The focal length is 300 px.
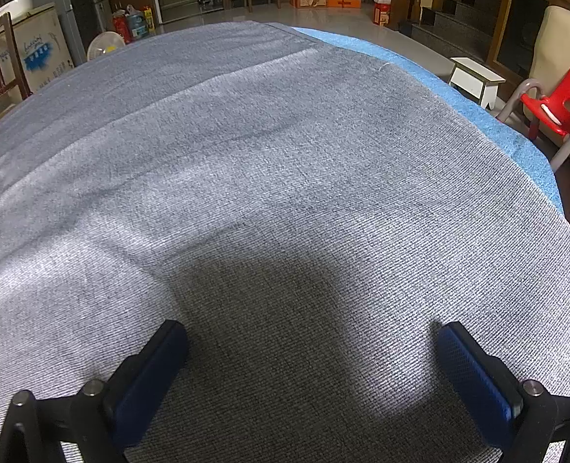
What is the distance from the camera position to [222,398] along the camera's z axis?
102mm

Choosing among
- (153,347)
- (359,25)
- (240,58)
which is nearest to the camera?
(153,347)

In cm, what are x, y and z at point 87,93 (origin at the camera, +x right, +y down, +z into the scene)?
(-27.3, -18.7, 31.4)

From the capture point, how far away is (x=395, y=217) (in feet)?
0.480

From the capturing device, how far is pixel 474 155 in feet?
0.519

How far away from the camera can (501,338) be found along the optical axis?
10.0cm

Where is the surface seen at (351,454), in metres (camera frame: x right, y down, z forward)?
(0.022, 0.081, 0.085)

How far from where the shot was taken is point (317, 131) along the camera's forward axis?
0.637 feet

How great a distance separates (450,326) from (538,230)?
89 mm

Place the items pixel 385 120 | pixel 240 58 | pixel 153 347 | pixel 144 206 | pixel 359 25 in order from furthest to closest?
1. pixel 359 25
2. pixel 240 58
3. pixel 385 120
4. pixel 144 206
5. pixel 153 347

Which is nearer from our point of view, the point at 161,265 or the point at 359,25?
the point at 161,265

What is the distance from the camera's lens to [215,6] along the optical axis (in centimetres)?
340.9

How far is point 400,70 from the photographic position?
229 millimetres

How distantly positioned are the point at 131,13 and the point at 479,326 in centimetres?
428.1

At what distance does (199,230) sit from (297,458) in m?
0.115

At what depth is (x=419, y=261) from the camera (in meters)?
0.130

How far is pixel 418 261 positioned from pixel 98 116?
1.044ft

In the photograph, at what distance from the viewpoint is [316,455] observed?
8.6cm

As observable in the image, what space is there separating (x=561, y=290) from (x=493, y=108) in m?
1.768

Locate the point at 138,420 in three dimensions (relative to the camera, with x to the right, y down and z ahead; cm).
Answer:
(-4.5, 5.5, 6.9)

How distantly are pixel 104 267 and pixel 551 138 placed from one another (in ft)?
5.646

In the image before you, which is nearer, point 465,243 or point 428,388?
point 428,388

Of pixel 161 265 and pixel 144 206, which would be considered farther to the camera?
pixel 144 206
